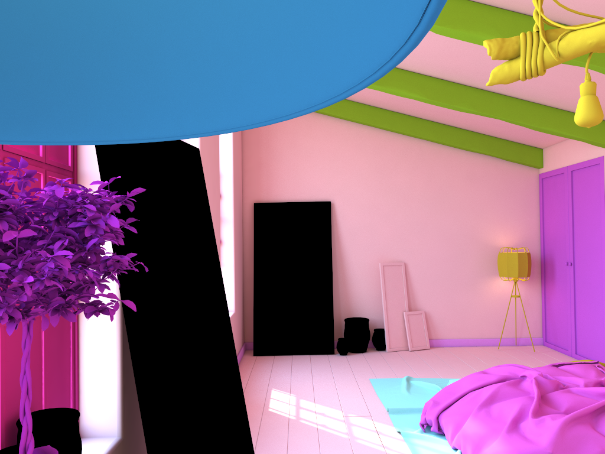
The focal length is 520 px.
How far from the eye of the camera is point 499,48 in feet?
7.18

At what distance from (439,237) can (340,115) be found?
7.73ft

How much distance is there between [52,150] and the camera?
2241 millimetres

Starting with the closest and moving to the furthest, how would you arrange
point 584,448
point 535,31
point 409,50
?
point 409,50 < point 535,31 < point 584,448

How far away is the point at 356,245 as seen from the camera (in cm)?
788

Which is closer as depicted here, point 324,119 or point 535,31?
point 535,31

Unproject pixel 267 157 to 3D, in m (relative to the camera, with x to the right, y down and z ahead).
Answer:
(-0.52, -1.14, 7.89)

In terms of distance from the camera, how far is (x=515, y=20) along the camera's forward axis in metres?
4.22

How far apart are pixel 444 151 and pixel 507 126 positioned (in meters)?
1.04

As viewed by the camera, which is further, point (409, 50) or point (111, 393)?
point (111, 393)

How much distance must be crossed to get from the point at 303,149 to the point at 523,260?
3.55 m

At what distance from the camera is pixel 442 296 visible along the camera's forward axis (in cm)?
788

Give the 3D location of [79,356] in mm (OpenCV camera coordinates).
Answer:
(-1038, 576, 2439)

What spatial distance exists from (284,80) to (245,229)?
7527mm

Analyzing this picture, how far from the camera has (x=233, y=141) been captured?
6.85m

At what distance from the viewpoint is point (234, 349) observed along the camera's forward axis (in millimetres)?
3243

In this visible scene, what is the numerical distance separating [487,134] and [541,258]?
2036mm

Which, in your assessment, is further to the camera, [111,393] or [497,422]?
[497,422]

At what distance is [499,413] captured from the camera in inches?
153

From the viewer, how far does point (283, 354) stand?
24.3 ft

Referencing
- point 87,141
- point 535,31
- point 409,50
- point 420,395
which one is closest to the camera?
point 409,50

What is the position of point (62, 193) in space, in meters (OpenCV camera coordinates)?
(-0.43, -0.07, 0.93)

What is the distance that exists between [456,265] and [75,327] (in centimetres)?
642
